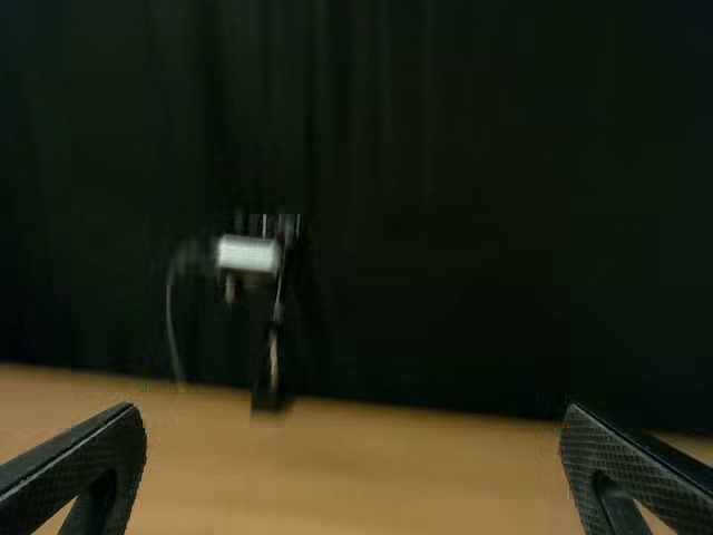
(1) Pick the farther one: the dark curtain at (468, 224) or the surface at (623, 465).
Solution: the dark curtain at (468, 224)
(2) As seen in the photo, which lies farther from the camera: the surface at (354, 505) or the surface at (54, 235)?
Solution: the surface at (54, 235)
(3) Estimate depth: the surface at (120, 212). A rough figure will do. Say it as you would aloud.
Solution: seven hundred eighty millimetres
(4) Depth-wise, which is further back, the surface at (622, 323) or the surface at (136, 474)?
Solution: the surface at (622, 323)
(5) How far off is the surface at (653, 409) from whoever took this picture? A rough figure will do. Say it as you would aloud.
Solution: six hundred ninety-nine millimetres
